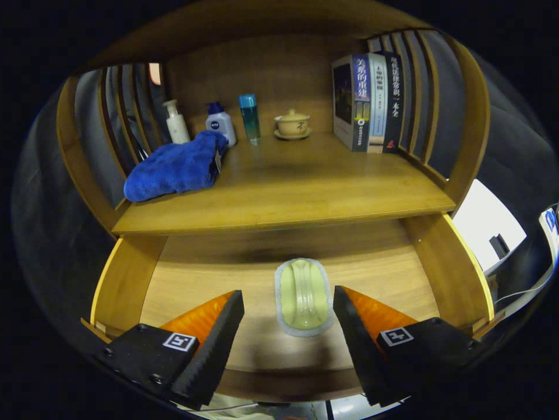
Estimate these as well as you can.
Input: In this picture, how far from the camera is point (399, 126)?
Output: roughly 0.292 meters
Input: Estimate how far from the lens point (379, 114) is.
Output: roughly 0.281 meters
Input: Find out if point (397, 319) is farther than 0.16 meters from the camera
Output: no
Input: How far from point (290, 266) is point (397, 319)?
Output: roughly 0.198 meters
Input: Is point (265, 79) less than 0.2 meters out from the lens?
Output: no
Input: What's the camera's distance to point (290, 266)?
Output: roughly 0.264 meters
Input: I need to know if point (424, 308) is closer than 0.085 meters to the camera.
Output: no
